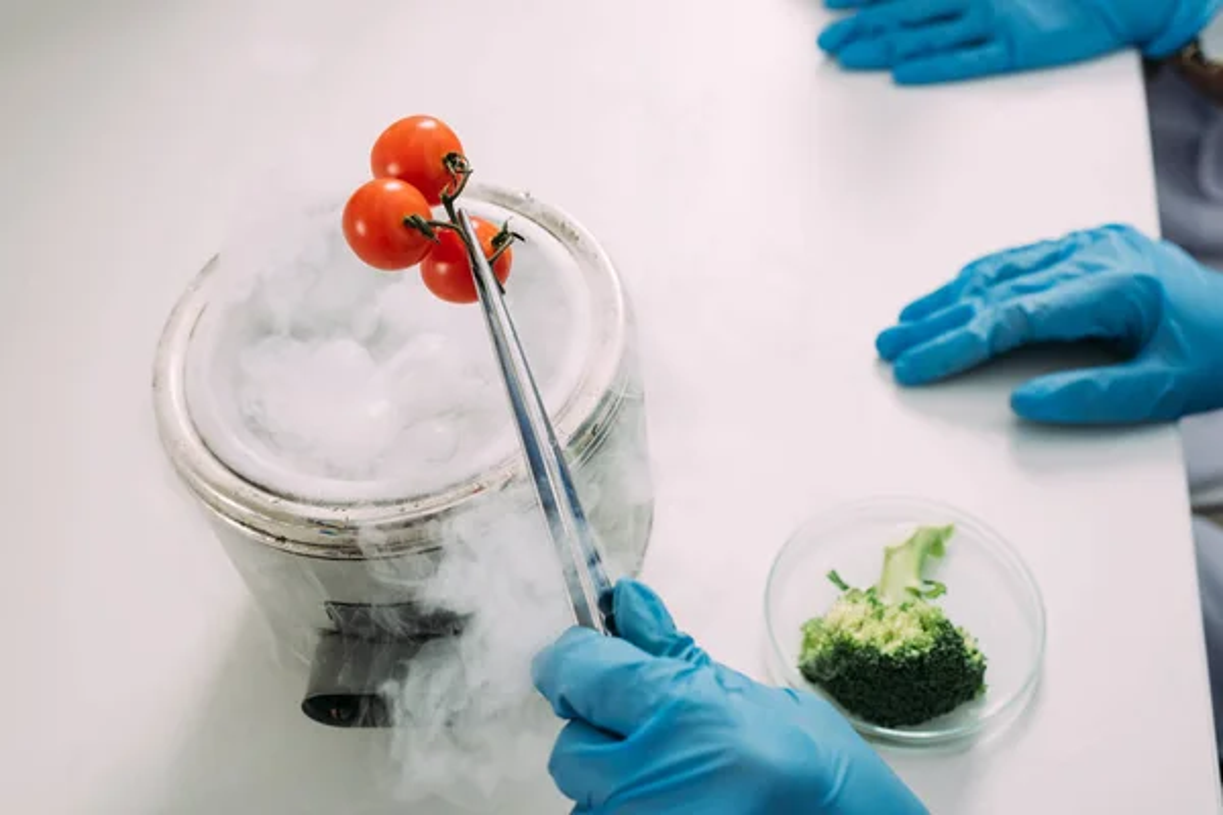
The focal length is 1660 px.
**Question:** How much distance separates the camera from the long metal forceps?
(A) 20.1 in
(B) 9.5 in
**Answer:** (A)

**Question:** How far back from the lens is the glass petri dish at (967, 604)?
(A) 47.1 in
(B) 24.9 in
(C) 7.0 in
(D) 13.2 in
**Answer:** (B)

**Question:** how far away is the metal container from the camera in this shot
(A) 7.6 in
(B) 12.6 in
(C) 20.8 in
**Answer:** (C)

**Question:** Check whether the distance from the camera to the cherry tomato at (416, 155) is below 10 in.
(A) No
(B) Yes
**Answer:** (A)

